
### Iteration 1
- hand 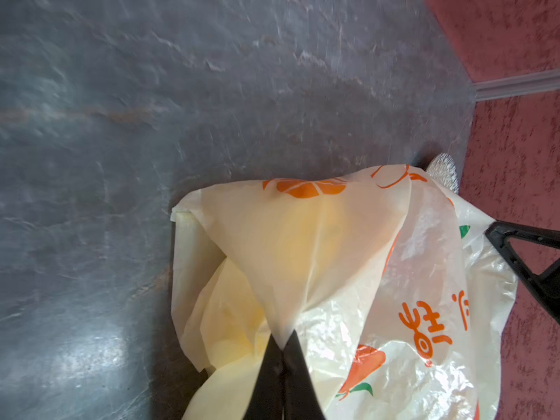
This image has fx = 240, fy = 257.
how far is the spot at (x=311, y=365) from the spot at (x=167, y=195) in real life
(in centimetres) Somewhere around 12.9 centimeters.
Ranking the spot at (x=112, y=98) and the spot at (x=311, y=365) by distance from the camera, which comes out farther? The farther one is the spot at (x=112, y=98).
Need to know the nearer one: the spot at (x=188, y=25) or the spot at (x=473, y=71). The spot at (x=188, y=25) is nearer.

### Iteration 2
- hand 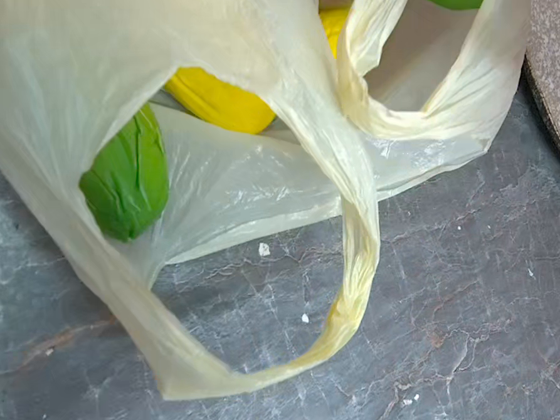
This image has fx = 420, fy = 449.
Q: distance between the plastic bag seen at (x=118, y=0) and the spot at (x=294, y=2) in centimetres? The distance is about 6.2 centimeters.
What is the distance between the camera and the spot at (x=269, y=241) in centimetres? I'd estimate 23.7 centimeters.
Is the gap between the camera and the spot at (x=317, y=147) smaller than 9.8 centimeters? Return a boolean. False
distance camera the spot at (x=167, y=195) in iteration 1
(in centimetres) Approximately 15.9 centimeters.

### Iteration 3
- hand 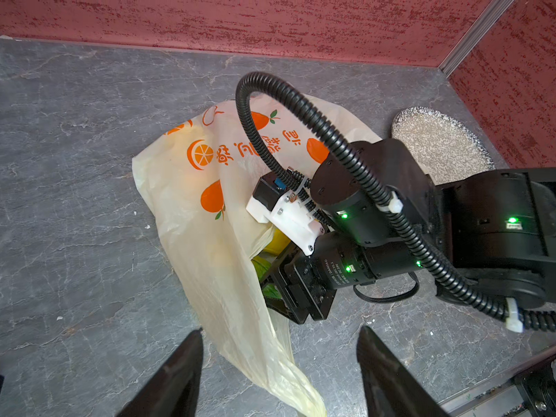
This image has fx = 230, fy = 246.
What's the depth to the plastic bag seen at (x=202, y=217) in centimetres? I'd say 26.5 centimeters.
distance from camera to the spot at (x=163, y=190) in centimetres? 28.4 centimeters, roughly.
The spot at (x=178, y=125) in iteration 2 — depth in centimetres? Its depth is about 20.6 centimeters.

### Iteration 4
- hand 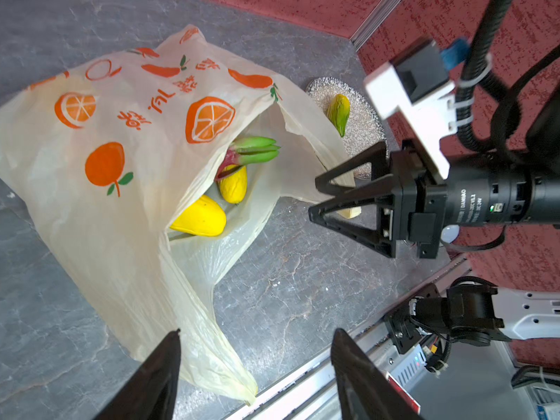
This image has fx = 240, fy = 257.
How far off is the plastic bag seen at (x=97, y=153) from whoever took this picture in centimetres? I'd say 19.3 centimeters.

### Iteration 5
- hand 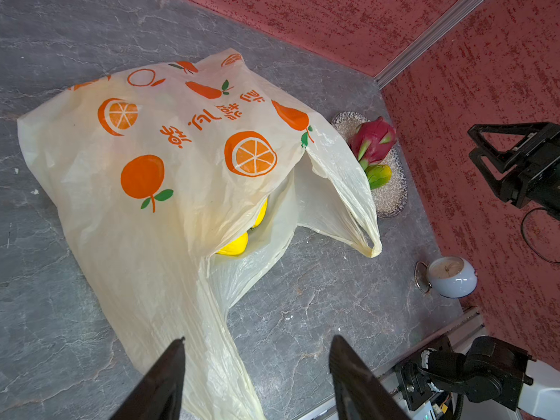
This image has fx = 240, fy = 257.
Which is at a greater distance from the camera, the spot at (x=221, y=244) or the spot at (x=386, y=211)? I'd go with the spot at (x=386, y=211).
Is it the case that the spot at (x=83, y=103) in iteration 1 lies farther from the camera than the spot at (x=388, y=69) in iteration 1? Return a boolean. False
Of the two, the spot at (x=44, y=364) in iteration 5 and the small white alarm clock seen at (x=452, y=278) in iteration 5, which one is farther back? The small white alarm clock seen at (x=452, y=278) in iteration 5 is further.
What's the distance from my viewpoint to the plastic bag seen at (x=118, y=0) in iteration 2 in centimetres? Looks like 13.5 centimeters.
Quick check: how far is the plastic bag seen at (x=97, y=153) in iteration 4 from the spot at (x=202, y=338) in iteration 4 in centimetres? Best guess: 17.3 centimeters.
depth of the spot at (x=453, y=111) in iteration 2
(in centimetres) Looks like 17.1 centimeters.
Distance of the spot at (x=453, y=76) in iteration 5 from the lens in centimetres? The camera is 75.2 centimeters from the spot at (x=453, y=76) in iteration 5.
